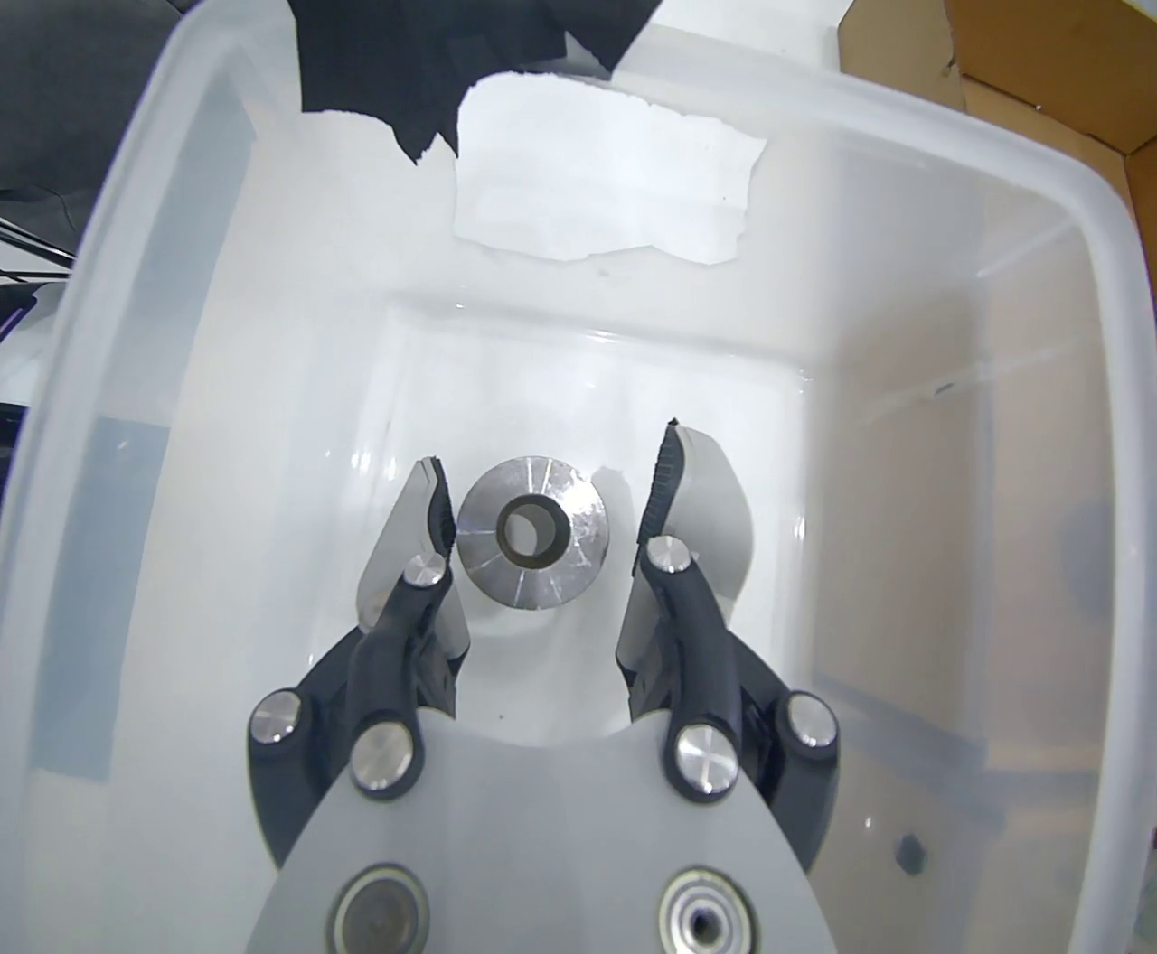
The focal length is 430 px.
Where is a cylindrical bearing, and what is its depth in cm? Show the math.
Position in the image: (531, 525)
Endpoints: (532, 456), (532, 608)
Size in the image = 608 - 456 = 152 px
Real size ≈ 3.7 cm
Depth = focal length × real size / size in the image = 430 × 3.7 / 152 = 10.5 cm
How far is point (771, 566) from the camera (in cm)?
16.3
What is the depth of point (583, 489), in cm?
11.1
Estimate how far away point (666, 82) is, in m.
0.078
